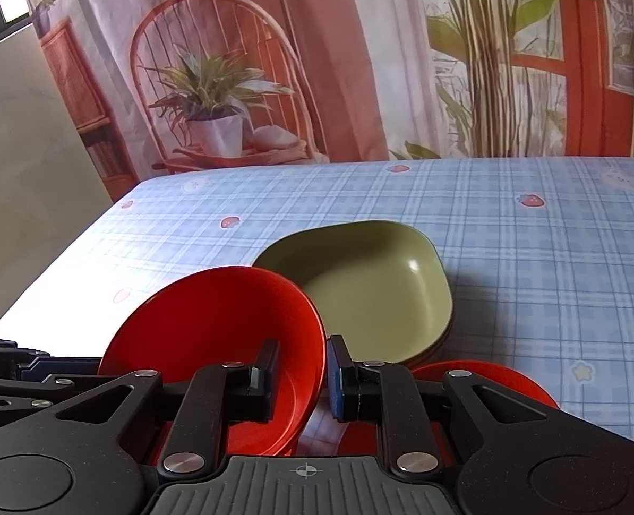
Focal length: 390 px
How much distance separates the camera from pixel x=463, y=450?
around 0.069 meters

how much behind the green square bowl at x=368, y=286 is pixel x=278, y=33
around 0.235 meters

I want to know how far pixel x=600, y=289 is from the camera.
around 0.264 meters

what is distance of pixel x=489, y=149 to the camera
around 0.547 meters

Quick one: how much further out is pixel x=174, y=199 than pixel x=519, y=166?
around 0.166 meters

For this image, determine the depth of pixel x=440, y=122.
around 0.556 meters

